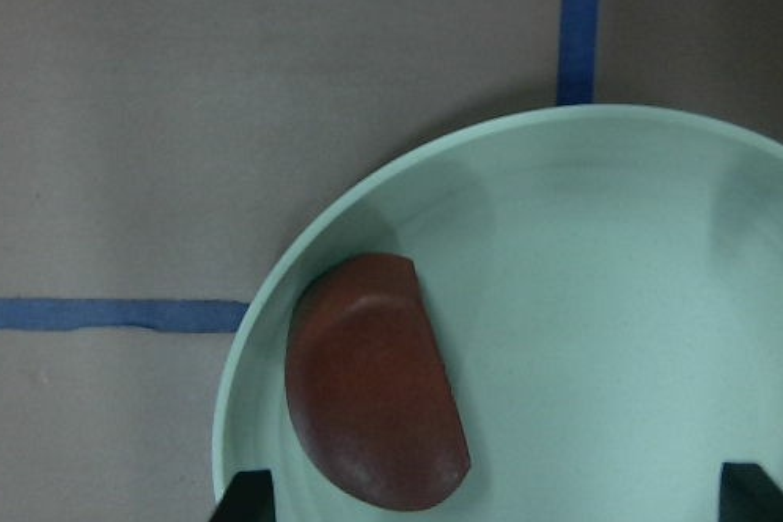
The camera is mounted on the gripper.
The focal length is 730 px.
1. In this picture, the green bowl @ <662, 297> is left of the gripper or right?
right
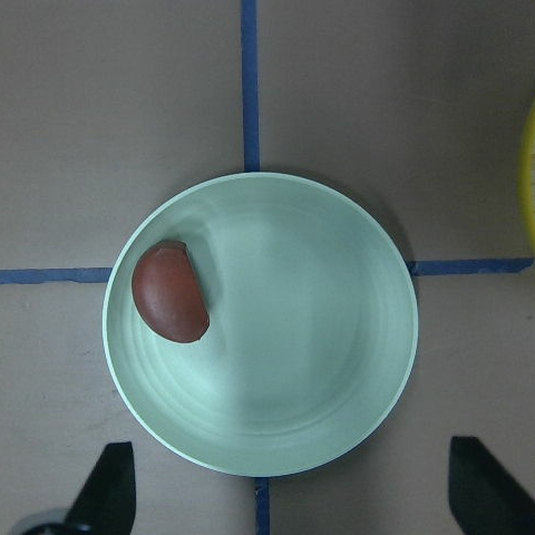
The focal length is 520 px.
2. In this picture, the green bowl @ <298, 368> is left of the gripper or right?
right
